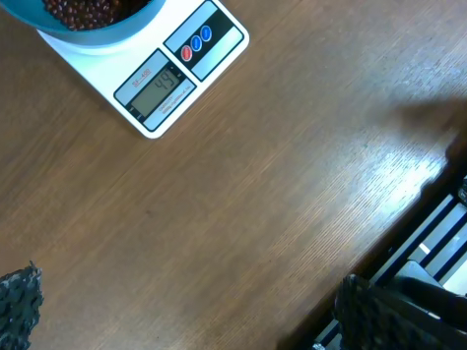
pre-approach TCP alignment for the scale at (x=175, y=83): left by 0.019 meters, up by 0.015 meters
